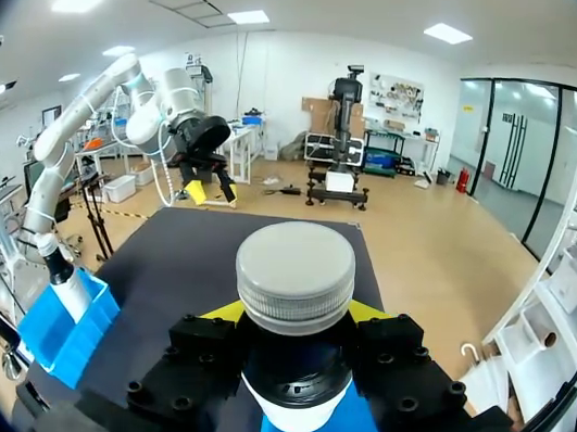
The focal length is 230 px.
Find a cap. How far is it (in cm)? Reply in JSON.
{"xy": [274, 292], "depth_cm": 6.7}
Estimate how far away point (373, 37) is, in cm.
314.2
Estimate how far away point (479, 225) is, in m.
2.476
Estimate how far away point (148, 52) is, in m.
3.091
